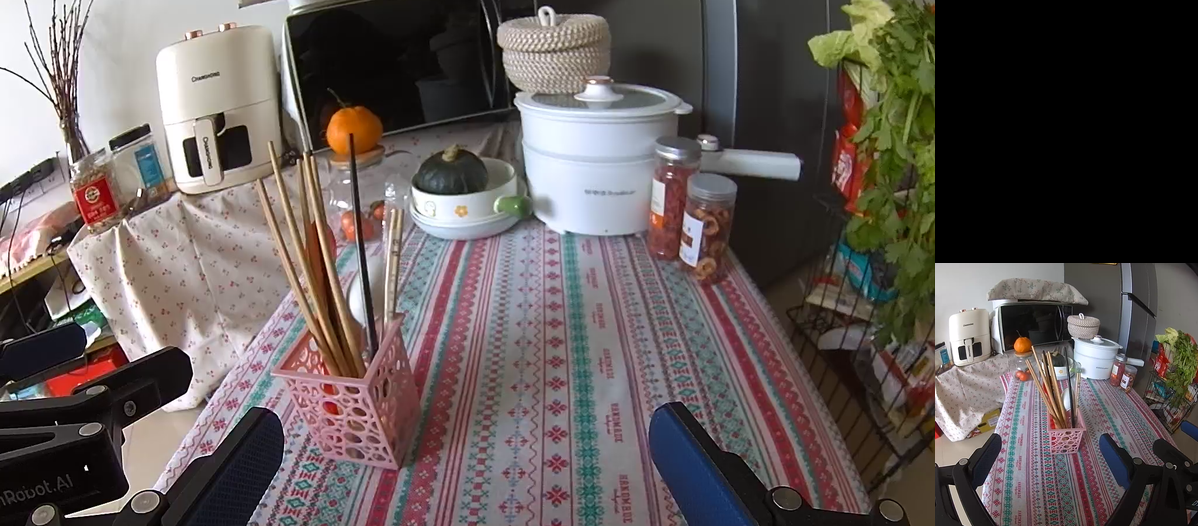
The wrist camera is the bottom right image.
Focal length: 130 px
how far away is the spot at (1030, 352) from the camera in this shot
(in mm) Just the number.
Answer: 541
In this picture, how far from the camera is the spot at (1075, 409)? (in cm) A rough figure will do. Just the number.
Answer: 30
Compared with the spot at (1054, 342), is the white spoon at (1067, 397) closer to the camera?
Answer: yes
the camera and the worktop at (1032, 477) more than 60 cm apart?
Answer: no
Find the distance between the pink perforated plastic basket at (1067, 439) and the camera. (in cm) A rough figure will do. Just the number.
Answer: 26
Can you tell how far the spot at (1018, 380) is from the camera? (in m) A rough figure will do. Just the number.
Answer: 0.57
